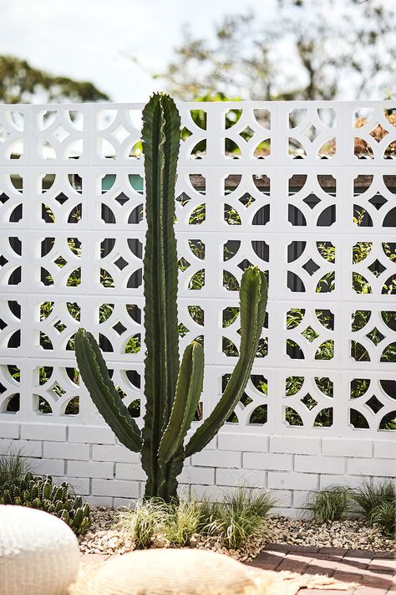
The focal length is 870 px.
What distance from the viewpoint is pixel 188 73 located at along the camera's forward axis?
18.3 meters

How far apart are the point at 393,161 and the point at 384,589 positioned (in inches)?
95.3

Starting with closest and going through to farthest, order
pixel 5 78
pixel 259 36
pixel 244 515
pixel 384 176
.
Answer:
pixel 244 515 → pixel 384 176 → pixel 259 36 → pixel 5 78

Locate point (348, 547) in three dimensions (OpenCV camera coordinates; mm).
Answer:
(811, 1343, 4656)

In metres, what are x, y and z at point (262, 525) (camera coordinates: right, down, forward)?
(0.35, 1.24, 4.73)

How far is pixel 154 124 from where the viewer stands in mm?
4695

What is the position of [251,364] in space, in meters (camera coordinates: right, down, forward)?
(0.29, 0.35, 4.59)

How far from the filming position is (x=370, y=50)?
16172mm

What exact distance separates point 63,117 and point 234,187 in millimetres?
1468

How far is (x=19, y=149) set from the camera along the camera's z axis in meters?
10.8

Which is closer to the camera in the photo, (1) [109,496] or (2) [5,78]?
(1) [109,496]

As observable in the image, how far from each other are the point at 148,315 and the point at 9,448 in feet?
4.88

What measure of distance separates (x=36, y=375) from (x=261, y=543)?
1.84 meters

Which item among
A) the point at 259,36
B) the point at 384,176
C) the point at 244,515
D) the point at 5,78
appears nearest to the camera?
the point at 244,515

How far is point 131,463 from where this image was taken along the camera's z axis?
5.37 meters

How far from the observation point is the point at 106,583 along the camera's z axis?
3.34 m

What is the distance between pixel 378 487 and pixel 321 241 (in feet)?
4.89

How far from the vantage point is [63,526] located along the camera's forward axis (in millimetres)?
3611

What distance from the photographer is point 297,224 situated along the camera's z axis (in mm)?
5941

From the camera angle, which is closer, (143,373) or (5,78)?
(143,373)

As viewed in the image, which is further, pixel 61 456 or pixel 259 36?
pixel 259 36

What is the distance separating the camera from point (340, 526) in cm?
491

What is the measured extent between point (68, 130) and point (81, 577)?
9.07ft
